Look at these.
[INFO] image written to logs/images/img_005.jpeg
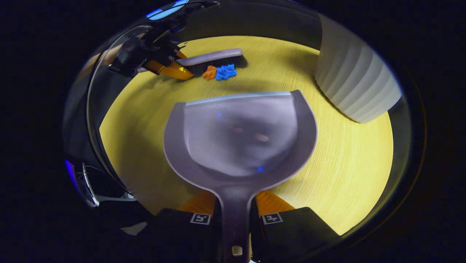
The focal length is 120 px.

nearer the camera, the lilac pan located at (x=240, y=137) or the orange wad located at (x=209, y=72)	The lilac pan.
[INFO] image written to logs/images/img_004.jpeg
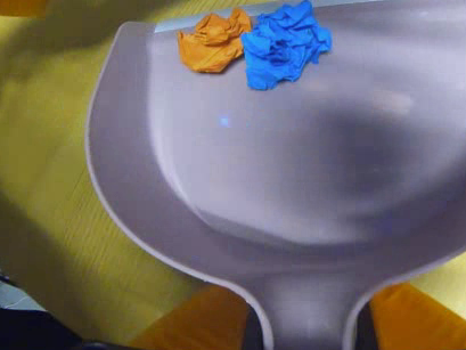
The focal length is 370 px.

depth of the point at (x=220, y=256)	6 inches.
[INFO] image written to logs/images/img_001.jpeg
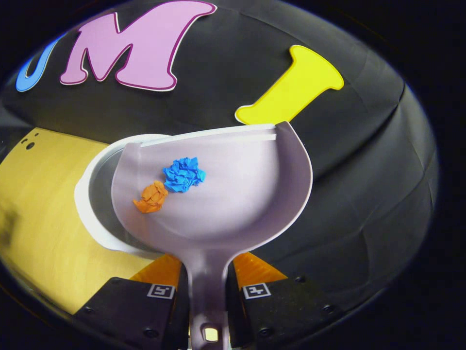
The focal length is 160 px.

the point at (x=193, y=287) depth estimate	3 inches.
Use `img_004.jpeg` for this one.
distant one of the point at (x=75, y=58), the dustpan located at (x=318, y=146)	The point at (x=75, y=58).
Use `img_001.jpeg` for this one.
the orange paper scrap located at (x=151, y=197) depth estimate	6 inches.
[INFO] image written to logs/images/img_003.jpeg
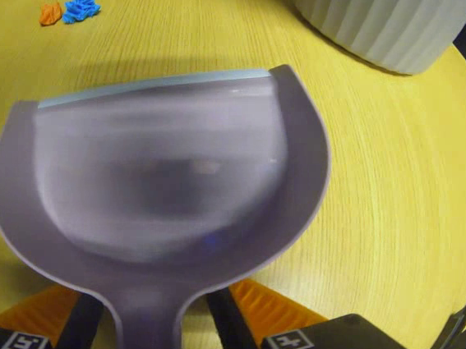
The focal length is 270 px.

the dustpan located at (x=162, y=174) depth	6 inches.
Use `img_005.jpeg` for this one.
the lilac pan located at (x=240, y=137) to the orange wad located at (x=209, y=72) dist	7 inches.
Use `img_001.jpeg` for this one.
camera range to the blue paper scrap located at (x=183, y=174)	6 inches.
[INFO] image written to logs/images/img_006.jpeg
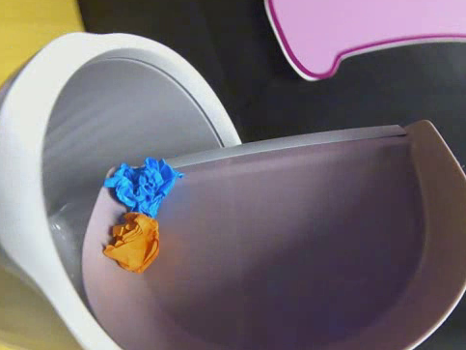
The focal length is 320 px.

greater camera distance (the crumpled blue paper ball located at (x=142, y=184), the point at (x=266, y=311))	The crumpled blue paper ball located at (x=142, y=184).
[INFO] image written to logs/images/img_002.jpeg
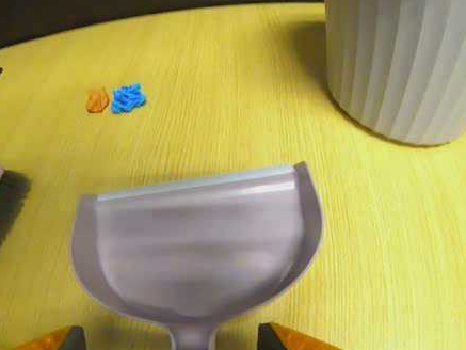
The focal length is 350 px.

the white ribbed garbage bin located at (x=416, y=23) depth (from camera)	8 inches.
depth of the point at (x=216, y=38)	20 inches.
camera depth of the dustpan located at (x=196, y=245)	11 inches.
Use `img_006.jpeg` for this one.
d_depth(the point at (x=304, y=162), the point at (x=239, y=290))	1 inch.
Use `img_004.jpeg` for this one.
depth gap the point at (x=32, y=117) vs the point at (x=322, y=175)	4 inches.
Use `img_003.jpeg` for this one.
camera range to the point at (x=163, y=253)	6 inches.
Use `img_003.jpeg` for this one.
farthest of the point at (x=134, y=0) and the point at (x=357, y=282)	The point at (x=134, y=0).
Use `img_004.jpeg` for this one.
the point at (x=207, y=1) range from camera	9 inches.
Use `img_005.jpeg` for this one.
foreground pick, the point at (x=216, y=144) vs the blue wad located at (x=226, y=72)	The point at (x=216, y=144).
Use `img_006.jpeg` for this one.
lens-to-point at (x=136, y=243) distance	7 inches.
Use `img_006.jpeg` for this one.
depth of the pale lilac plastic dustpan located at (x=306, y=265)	6 inches.
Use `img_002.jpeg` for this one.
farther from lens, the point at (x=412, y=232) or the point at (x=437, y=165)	The point at (x=437, y=165).
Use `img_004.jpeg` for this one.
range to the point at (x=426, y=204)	5 inches.
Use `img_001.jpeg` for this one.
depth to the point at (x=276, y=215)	6 inches.
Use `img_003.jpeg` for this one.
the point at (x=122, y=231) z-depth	6 inches.
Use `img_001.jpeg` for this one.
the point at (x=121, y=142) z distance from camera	7 inches.
